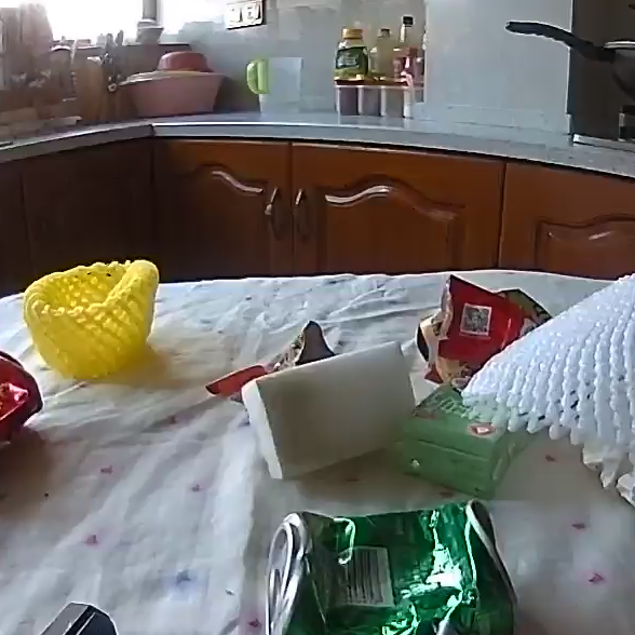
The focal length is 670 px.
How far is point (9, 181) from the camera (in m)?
1.185
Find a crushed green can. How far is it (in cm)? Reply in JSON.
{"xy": [391, 594], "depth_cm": 22.0}
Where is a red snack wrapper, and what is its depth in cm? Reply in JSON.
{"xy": [475, 333], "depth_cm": 36.8}
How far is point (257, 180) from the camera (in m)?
1.301
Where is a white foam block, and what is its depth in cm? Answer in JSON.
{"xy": [329, 421], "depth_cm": 31.1}
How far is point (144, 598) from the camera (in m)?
0.241
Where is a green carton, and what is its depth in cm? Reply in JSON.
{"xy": [459, 446], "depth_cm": 30.7}
